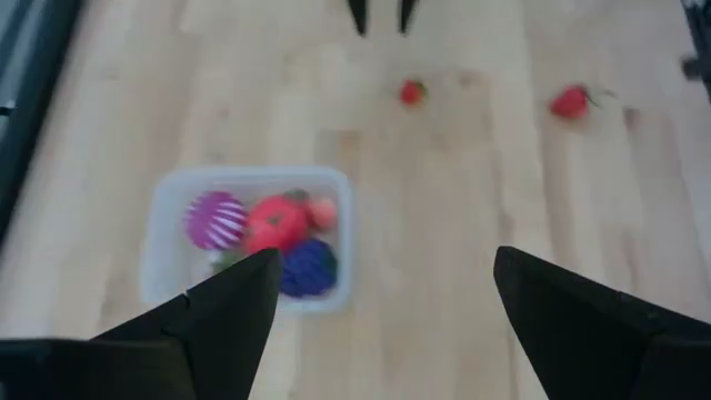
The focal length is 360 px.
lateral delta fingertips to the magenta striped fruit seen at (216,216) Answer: 136 millimeters to the left
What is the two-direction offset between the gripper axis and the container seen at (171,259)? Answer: 174 millimeters to the left, then 98 millimeters down
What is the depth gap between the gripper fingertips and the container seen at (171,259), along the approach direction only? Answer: 180 millimeters
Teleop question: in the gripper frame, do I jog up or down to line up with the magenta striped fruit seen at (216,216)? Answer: down
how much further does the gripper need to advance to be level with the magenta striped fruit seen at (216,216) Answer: 195 millimeters
